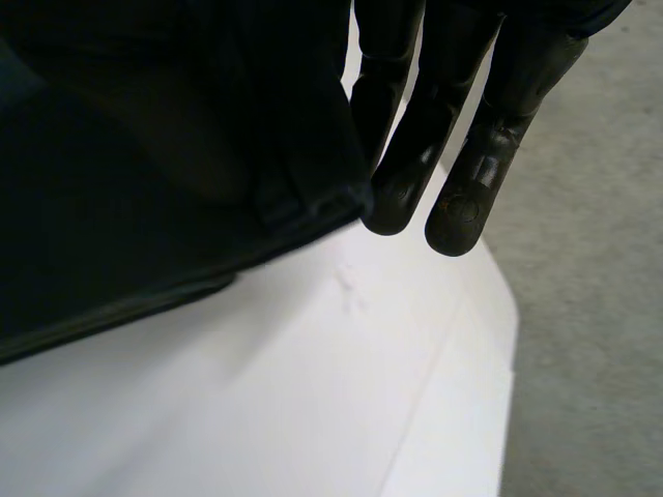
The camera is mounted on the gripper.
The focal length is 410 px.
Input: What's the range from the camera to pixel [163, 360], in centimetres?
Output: 17.9 centimetres
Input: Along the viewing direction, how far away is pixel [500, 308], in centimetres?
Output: 56.7 centimetres
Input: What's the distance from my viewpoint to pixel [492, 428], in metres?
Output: 0.395 metres
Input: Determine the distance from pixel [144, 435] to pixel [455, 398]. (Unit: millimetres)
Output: 278 millimetres
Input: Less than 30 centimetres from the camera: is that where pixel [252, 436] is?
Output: yes
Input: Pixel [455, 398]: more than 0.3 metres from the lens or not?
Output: yes
